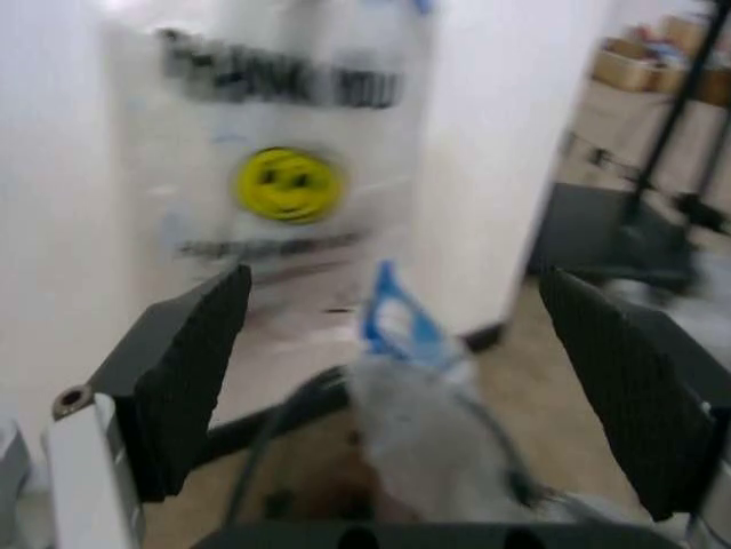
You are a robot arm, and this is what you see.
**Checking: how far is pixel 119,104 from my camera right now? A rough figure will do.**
Pixel 119,104 sits about 32 cm away.

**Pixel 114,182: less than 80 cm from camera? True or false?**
true

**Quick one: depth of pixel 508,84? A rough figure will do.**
Estimated at 54 cm.

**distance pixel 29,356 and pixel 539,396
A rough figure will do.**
About 84 cm.

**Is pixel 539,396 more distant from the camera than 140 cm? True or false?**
false

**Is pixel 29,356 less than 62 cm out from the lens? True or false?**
true

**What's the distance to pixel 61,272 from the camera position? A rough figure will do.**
I'd say 37 cm.

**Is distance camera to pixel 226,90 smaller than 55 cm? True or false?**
true

